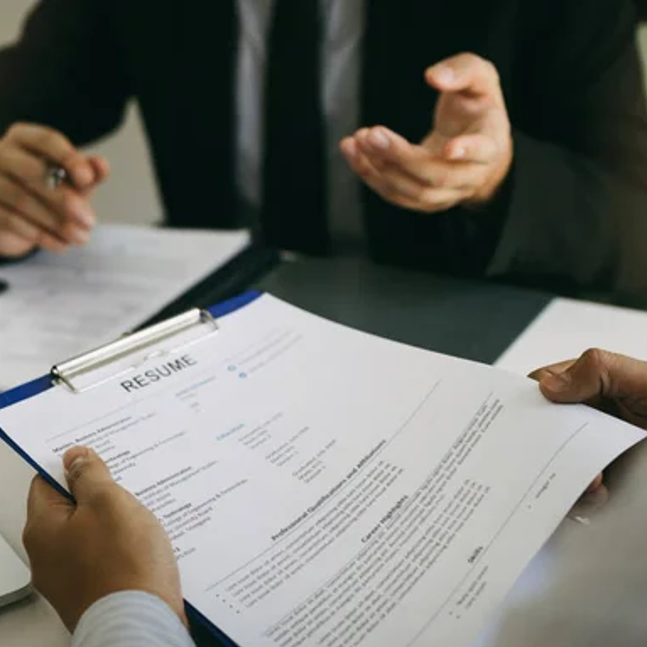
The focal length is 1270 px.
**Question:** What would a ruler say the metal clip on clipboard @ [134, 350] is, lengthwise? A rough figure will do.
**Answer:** 110 mm.

